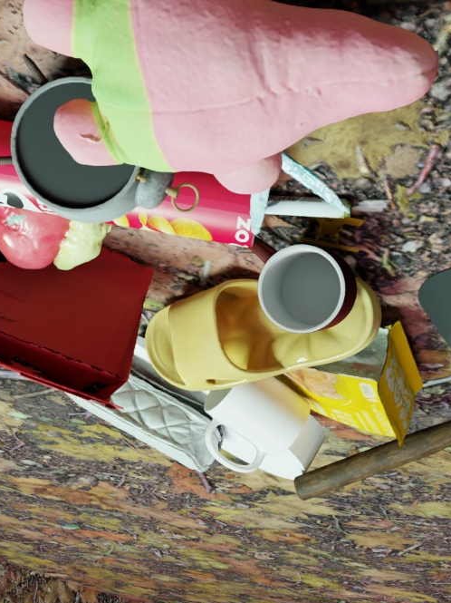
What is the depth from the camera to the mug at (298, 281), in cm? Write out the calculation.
Opposite edges: (258, 287), (356, 287)
Actual size parallel to the image plane ≈ 8.5 cm
Size in pixels = 356 − 258 = 98 px
Focal length ≈ 830 px
Distance from the camera = focal length × actual size / size in pixels = 830 × 8.5 / 98 = 72.0 cm
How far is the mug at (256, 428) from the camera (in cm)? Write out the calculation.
Opposite edges: (205, 434), (322, 434)
Actual size parallel to the image plane ≈ 12.7 cm
Size in pixels = 322 − 205 = 117 px
Distance from the camera = focal length × actual size / size in pixels = 830 × 12.7 / 117 = 90.1 cm
